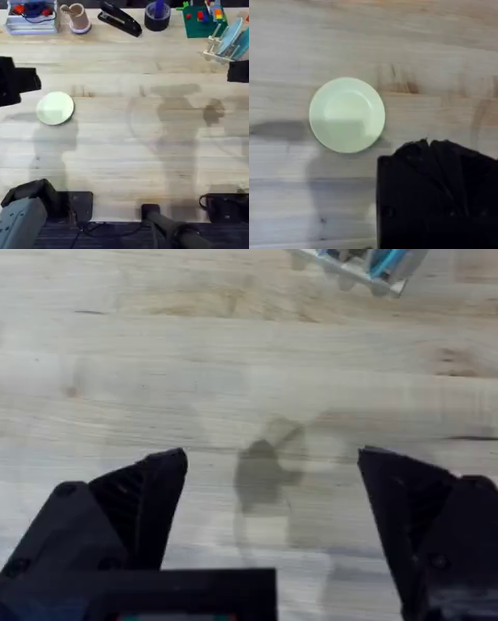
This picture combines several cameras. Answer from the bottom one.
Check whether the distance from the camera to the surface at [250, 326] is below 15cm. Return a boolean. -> False
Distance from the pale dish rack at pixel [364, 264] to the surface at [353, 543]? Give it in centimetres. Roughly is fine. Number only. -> 26
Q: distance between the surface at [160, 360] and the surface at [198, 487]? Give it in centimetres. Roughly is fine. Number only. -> 13
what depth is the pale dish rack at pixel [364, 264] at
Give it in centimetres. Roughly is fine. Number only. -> 35
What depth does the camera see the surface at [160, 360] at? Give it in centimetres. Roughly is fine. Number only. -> 39
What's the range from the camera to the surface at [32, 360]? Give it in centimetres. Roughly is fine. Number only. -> 41
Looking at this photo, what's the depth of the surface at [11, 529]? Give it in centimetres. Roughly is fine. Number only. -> 41
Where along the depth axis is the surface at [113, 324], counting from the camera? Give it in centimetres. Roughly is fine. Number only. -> 40
